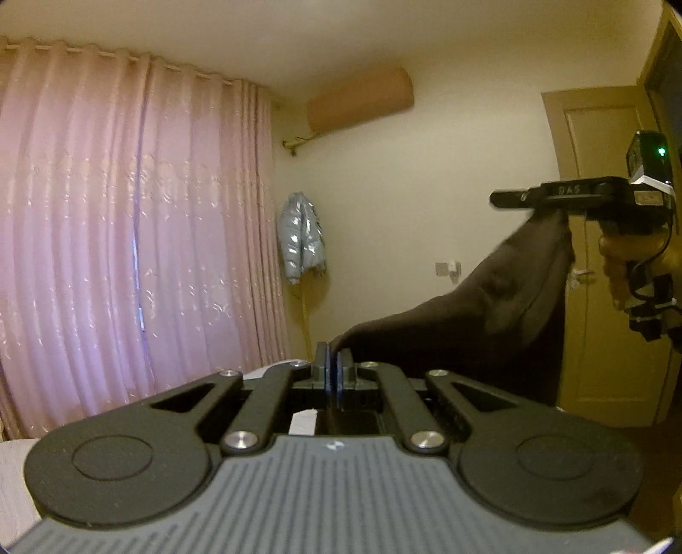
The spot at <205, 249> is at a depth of 65.0 inches.
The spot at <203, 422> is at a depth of 2.6 inches.
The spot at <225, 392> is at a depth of 3.2 inches.
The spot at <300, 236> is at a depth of 78.5 inches.
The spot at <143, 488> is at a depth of 1.6 inches.
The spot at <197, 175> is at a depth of 62.7 inches.
